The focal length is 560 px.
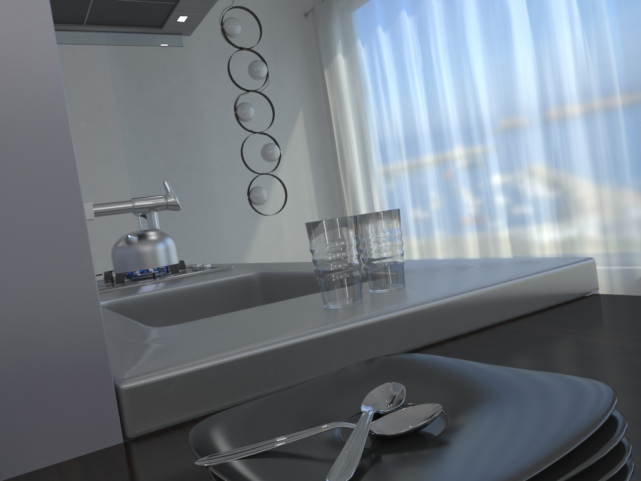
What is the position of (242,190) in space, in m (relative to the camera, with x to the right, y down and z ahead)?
(-0.72, -0.46, 5.14)

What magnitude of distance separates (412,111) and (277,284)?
10.4ft

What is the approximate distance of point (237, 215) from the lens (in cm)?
510

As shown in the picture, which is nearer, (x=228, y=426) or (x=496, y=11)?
(x=228, y=426)

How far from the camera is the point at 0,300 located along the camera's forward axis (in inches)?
18.5

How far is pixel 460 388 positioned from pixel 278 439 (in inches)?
5.5

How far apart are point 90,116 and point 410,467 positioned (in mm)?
3884

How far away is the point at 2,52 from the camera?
479 millimetres

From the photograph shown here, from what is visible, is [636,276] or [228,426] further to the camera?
[636,276]

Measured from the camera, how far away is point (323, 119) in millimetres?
5591

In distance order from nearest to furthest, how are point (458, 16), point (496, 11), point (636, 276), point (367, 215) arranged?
point (367, 215) < point (636, 276) < point (496, 11) < point (458, 16)

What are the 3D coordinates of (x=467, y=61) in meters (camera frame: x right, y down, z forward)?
(1.02, -1.24, 3.85)

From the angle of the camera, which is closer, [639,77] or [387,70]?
[639,77]

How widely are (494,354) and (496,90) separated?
333 centimetres

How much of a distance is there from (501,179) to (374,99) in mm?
1527

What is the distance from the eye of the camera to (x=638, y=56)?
9.21ft

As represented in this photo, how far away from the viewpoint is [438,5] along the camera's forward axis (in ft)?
12.9

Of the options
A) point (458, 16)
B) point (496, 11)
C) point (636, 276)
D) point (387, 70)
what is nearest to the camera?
point (636, 276)

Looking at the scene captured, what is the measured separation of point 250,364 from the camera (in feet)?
1.90

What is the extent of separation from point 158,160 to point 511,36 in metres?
2.95

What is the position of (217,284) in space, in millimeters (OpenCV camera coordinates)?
(-298, 126, 1606)

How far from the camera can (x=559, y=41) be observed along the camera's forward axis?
3.22 meters

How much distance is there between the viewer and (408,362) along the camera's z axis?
0.47 meters
